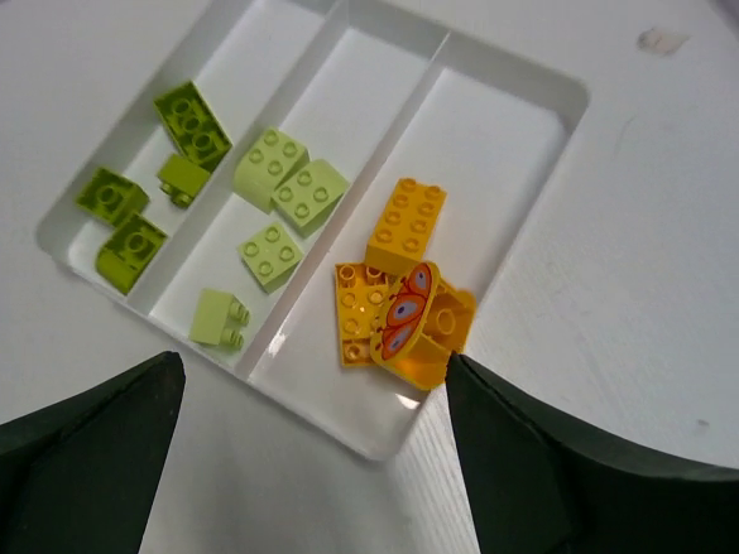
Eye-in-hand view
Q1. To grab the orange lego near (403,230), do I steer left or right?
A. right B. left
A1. A. right

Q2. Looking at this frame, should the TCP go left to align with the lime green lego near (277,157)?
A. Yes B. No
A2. A. Yes

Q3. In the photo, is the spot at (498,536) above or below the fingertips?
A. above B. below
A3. B. below

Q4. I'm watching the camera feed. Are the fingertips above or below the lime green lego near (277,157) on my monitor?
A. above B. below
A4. B. below

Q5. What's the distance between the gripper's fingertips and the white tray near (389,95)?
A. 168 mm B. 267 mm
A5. B. 267 mm

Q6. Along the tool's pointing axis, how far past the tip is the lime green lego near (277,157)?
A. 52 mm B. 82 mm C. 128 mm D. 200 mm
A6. D. 200 mm

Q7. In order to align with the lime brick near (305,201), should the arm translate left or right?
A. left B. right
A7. A. left

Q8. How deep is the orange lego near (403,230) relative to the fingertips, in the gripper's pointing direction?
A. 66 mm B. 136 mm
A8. B. 136 mm

